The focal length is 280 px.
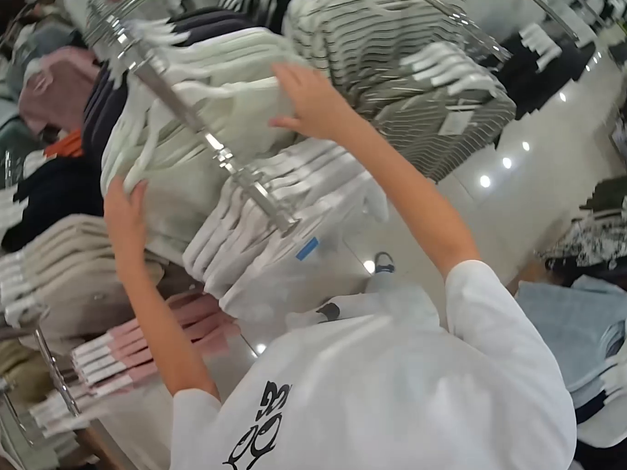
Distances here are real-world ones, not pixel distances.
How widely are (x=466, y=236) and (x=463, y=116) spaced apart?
45.4 cm

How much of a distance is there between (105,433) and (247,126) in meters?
2.595

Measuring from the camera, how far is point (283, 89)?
409 millimetres

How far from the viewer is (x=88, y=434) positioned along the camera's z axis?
4.969 ft

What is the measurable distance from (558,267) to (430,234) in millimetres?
1187

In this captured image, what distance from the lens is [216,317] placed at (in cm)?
82.4

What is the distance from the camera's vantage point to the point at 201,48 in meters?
0.371

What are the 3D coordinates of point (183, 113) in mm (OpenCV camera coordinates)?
(-173, -163, 323)

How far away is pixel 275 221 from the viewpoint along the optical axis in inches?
13.92

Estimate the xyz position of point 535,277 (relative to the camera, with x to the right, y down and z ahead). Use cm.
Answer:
(120.7, 21.4, 118.0)

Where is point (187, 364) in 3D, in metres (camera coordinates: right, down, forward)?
(-0.201, 0.198, 0.378)

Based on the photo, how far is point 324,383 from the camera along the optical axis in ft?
0.934

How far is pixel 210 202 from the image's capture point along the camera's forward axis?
1.983ft

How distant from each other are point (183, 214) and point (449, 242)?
0.520 metres

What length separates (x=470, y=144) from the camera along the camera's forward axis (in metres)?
0.829

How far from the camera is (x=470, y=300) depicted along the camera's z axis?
274mm

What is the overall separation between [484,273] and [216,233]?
0.466 metres
